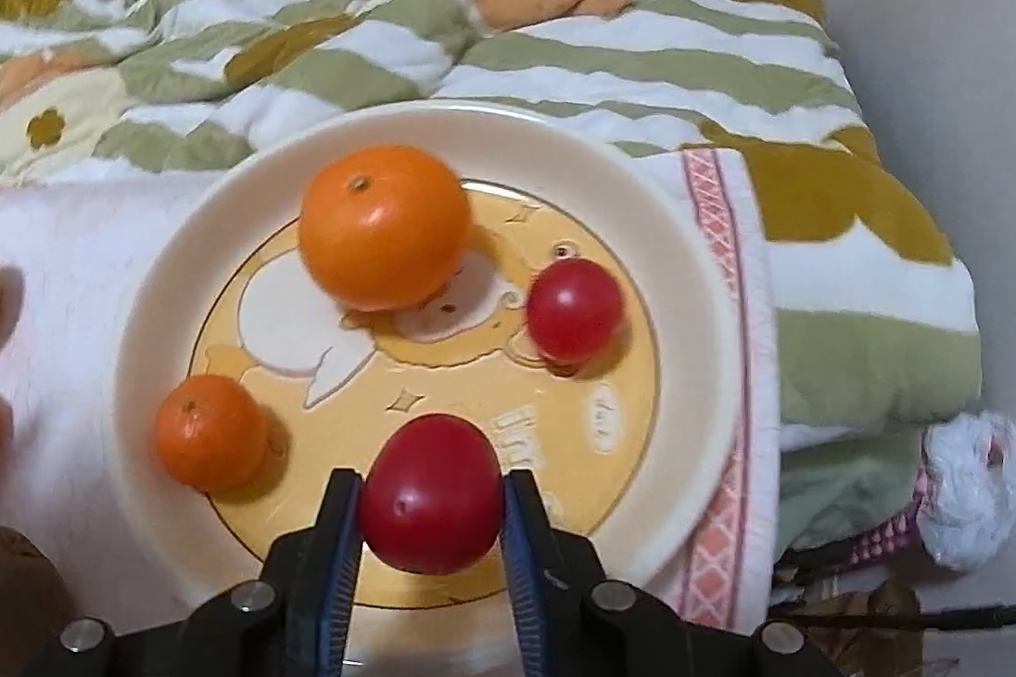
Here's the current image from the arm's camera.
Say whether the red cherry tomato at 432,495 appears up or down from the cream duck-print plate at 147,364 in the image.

down

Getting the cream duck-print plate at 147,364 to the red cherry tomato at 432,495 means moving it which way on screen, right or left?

right

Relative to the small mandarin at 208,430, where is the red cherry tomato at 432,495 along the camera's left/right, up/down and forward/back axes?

right 6.4 centimetres; down 0.4 centimetres; back 4.7 centimetres

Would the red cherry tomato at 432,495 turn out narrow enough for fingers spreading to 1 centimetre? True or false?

false

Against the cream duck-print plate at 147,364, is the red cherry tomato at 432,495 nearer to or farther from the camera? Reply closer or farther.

closer

